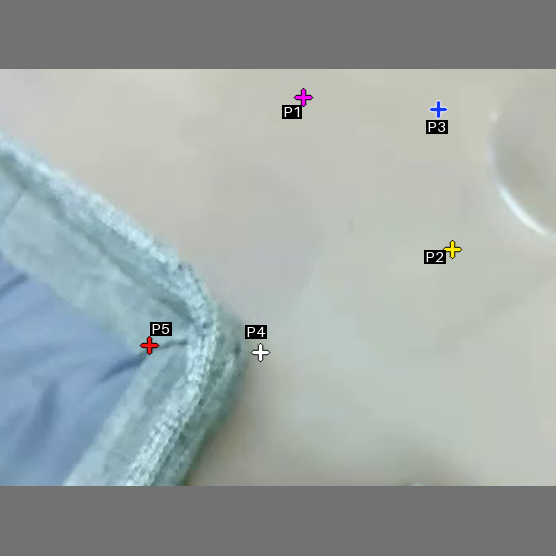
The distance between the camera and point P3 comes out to 28 cm.
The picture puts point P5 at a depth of 24 cm.
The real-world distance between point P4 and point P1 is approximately 13 cm.
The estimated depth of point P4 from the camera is 25 cm.
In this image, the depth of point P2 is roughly 26 cm.
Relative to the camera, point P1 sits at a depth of 28 cm.
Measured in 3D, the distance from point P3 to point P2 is 7 cm.
